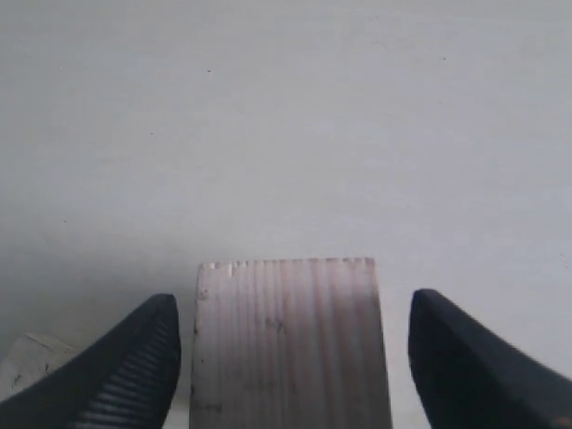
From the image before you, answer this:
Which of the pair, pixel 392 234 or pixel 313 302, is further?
pixel 392 234

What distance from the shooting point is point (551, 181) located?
33.4 centimetres

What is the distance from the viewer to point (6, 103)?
376mm

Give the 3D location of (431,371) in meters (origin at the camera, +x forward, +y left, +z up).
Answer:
(0.108, -0.034, -0.036)

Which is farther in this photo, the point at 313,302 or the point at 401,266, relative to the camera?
the point at 401,266

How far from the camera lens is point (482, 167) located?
1.115 feet

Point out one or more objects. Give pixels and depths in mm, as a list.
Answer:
- brownish cube (286, 351): 109 mm

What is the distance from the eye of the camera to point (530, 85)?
36.1 cm

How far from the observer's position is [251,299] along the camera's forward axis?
115mm

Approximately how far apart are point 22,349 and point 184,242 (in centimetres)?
11.5

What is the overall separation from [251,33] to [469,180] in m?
0.22

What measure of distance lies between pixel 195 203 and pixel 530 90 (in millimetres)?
275

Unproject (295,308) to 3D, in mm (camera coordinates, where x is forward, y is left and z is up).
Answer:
(113, -2, -23)

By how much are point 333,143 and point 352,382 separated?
26.4 cm

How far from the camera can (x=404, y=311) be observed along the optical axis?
30.8cm

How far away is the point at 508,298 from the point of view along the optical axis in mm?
308

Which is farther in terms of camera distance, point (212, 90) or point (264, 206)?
point (212, 90)

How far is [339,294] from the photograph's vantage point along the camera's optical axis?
0.12m
